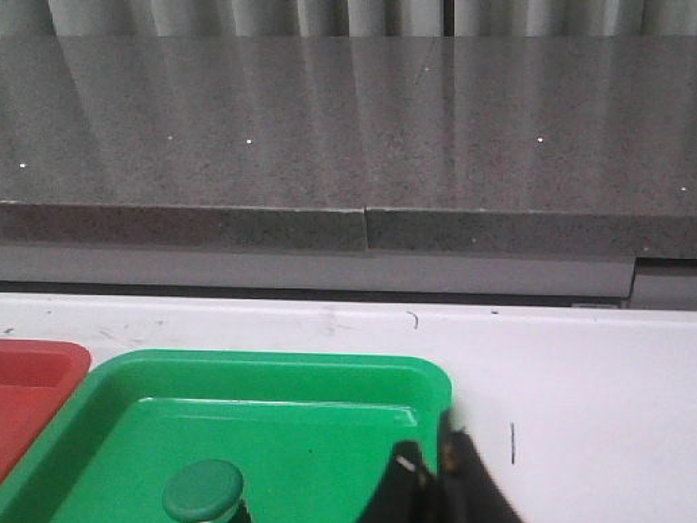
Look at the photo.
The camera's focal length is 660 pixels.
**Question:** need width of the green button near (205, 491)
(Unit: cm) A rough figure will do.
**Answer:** 4 cm

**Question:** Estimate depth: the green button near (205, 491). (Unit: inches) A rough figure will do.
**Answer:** 13 in

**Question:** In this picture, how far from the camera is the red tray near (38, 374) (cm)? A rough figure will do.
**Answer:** 50 cm

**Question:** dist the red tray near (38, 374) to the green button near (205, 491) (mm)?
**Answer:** 261 mm

